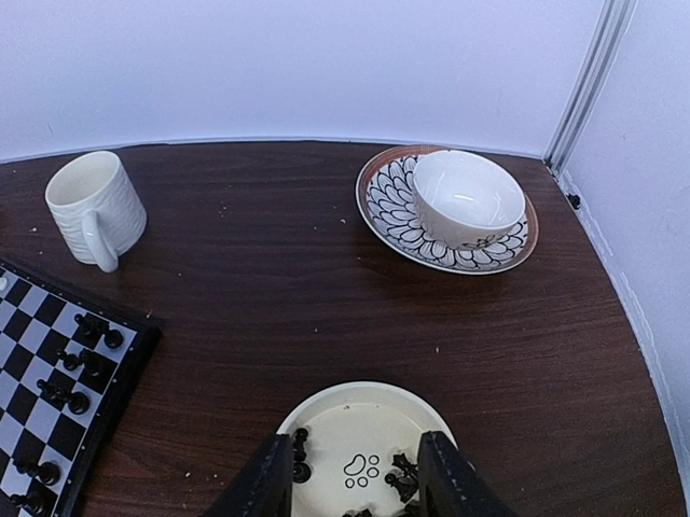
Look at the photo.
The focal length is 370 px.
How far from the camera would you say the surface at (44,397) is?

22.0 centimeters

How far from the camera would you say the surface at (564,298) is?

35.1 centimeters

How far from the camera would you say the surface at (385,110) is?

50.2 centimeters

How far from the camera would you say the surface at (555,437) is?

25.4 centimeters

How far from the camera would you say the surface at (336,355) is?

29.7 centimeters

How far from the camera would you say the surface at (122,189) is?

31.7 centimeters

